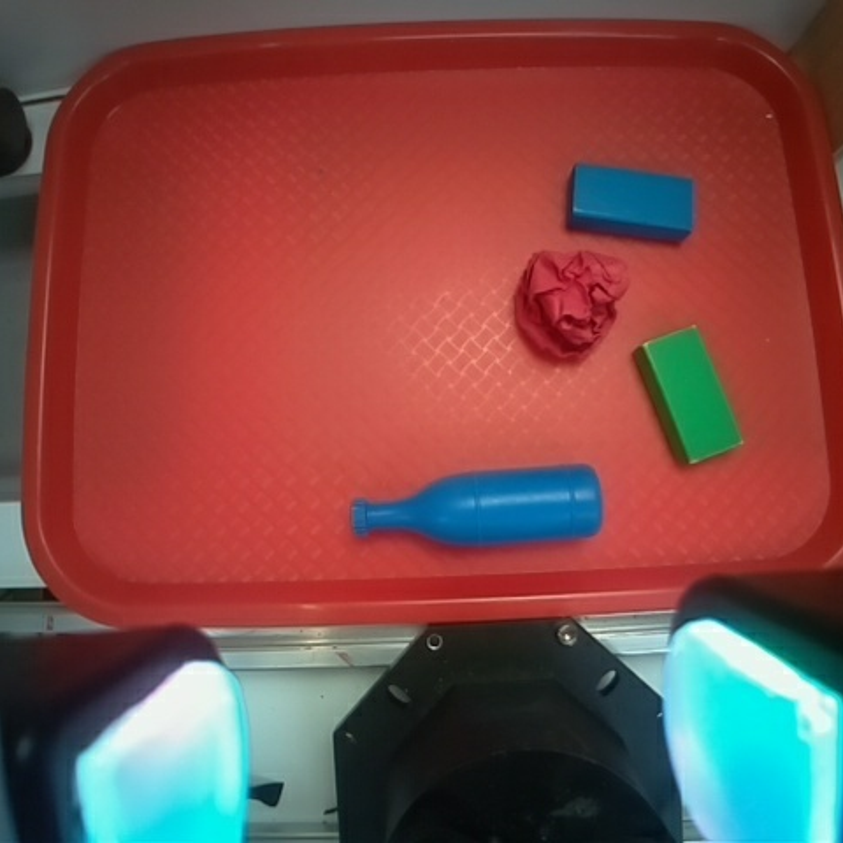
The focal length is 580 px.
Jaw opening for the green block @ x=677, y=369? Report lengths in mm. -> 33 mm
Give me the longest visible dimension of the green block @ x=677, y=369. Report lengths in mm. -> 61 mm
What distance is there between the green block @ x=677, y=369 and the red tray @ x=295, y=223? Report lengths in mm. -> 204 mm
